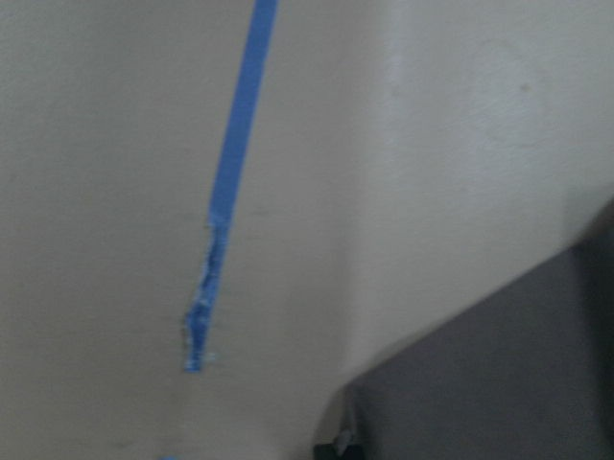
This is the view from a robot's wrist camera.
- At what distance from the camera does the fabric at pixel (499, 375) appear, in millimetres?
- About 177 millimetres from the camera.
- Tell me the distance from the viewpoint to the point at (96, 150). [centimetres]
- It's roughly 17.6 centimetres from the lens.
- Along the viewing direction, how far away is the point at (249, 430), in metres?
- It's 0.164 metres away.
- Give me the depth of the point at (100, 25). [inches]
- The point at (100, 25) sits about 7.3 inches away.
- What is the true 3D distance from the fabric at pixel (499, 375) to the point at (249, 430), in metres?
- Just about 0.099 metres.
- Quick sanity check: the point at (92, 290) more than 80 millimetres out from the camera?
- yes
